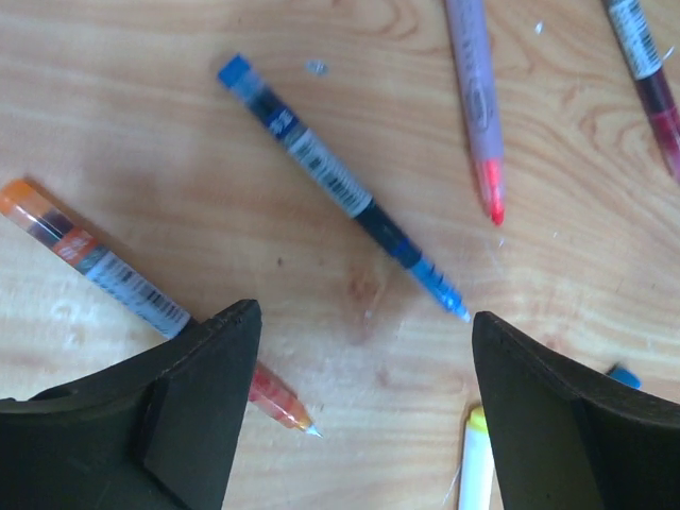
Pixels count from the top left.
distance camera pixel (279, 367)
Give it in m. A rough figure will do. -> 0.16 m.
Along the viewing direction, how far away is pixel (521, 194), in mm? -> 173 mm.
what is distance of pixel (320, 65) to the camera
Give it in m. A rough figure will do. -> 0.14 m.
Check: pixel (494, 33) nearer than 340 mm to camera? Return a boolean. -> True
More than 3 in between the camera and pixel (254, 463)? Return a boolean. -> True
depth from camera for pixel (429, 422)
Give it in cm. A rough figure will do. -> 19 cm.
